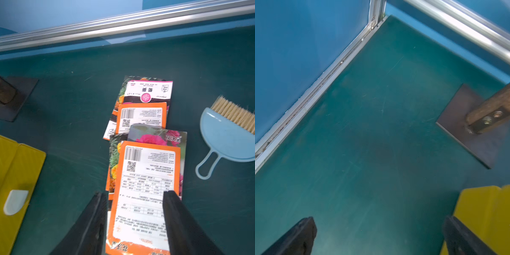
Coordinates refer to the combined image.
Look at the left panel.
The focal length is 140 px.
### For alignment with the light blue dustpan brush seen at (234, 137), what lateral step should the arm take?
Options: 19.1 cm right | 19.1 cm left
19.1 cm right

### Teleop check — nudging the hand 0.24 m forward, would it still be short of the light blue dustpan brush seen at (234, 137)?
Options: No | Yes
No

